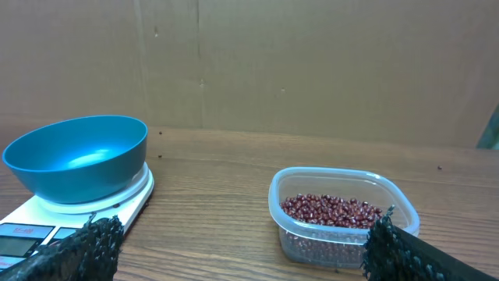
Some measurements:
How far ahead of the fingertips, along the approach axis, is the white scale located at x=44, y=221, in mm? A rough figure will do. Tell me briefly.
The white scale: 167 mm.

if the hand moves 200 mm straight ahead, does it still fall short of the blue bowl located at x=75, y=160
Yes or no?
Yes

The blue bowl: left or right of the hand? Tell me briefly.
That's left.

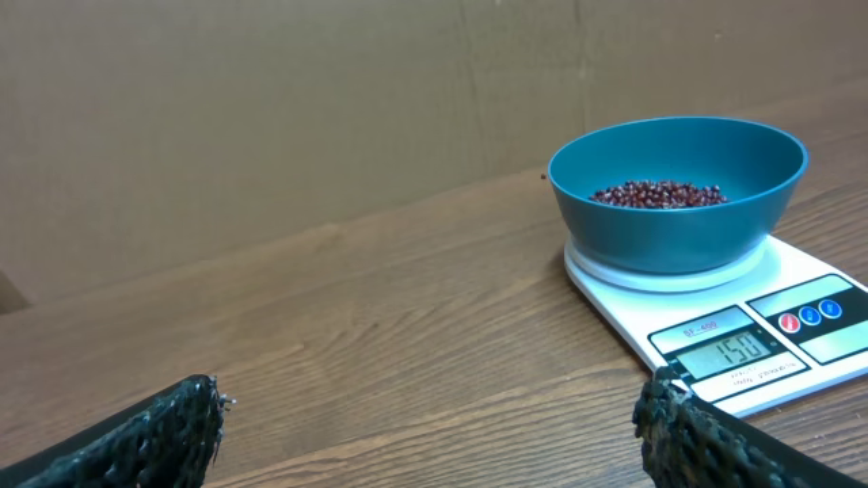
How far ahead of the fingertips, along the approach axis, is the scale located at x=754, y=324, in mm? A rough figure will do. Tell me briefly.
The scale: 157 mm.

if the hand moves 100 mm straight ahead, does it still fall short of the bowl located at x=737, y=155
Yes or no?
Yes

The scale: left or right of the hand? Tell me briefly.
That's right.

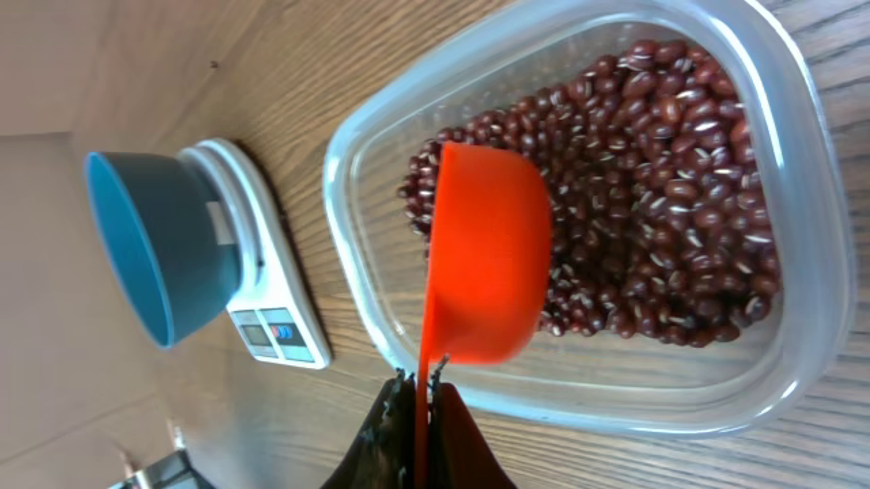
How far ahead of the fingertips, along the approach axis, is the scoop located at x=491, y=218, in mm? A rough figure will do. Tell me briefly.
The scoop: 25 mm.

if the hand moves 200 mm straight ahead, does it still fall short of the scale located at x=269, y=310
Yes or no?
Yes

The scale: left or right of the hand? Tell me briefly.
That's left.

